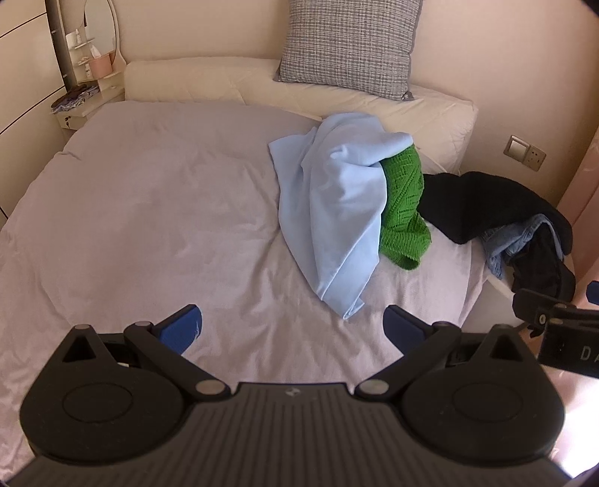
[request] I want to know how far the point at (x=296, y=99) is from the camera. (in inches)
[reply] 30.4 inches.
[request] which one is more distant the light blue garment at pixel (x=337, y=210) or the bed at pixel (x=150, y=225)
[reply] The bed.
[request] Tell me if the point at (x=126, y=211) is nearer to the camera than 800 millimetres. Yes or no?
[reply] Yes.
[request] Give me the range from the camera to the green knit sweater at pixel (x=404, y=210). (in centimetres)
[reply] 49.0 centimetres.
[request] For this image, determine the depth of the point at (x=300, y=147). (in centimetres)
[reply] 67.2 centimetres.
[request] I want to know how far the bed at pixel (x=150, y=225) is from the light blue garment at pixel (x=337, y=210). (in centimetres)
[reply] 40.7 centimetres.
